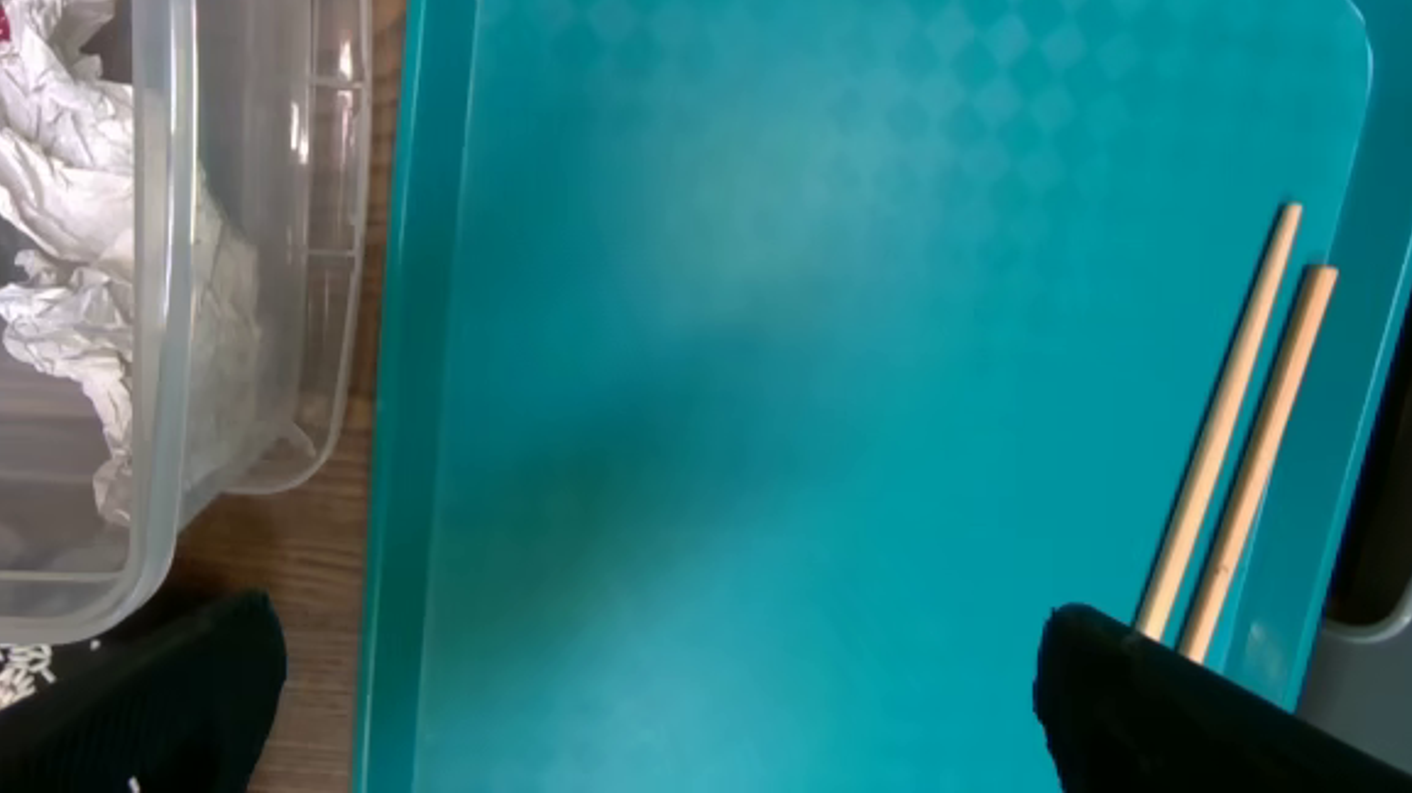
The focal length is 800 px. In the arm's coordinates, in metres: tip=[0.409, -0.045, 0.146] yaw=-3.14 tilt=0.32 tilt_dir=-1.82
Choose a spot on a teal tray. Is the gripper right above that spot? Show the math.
Teal tray: pixel (852, 167)
Going straight down, the gripper lands at: (620, 396)
Error right in the picture ≈ 0.069 m
Error up in the picture ≈ 0.069 m
Picture right, in the arm's axes = (cos(yaw), sin(yaw)) = (cos(-3.14), sin(-3.14)) = (-1.000, -0.002)
Picture up, in the arm's axes = (-sin(yaw), cos(yaw)) = (0.002, -1.000)
Move = error right × picture right + error up × picture up = 0.069 × (-1.000, -0.002) + 0.069 × (0.002, -1.000) = (-0.069, -0.069) m
Target = tip + move = (0.409, -0.045) + (-0.069, -0.069) = (0.340, -0.114) m
Length of the move = √((-0.069)² + (-0.069)²) = 0.098 m
Lined up (within 0.02 m)? 0.098 ≥ 0.02, so no
